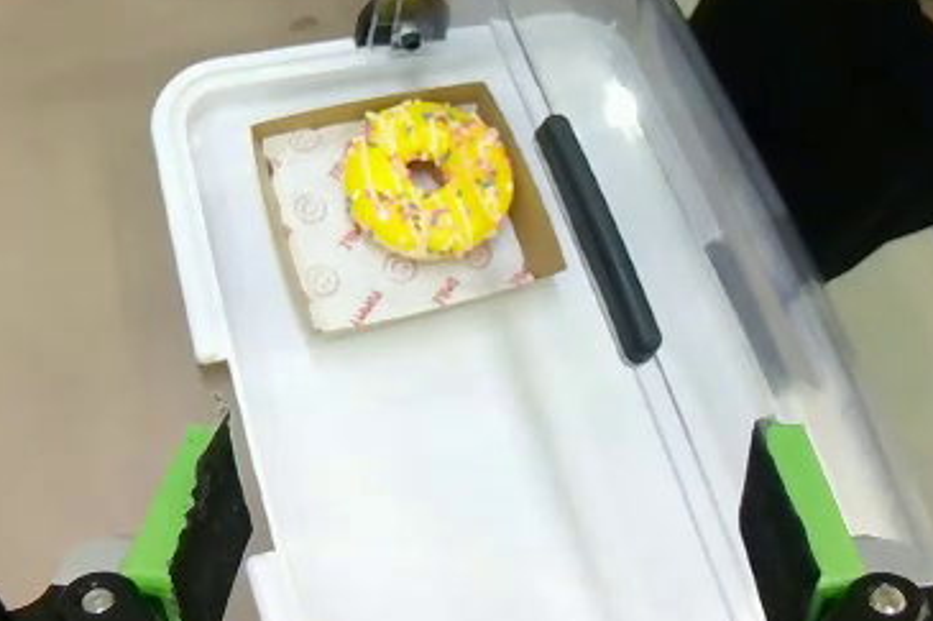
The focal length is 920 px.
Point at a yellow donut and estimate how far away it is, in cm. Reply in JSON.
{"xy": [412, 221], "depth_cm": 49.1}
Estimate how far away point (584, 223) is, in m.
0.32
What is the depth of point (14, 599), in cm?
37.8
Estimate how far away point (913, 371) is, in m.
1.57
